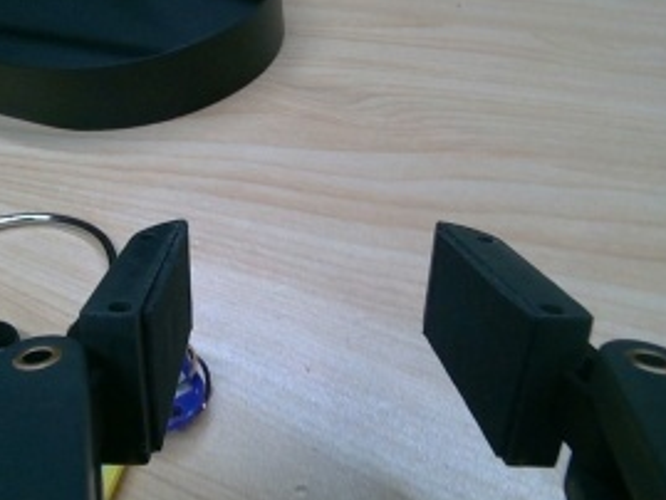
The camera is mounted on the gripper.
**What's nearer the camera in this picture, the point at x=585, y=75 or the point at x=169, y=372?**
the point at x=169, y=372

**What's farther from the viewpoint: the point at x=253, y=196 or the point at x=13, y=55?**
the point at x=13, y=55

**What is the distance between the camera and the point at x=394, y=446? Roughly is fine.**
0.13 m

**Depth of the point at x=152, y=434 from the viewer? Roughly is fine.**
0.07 m

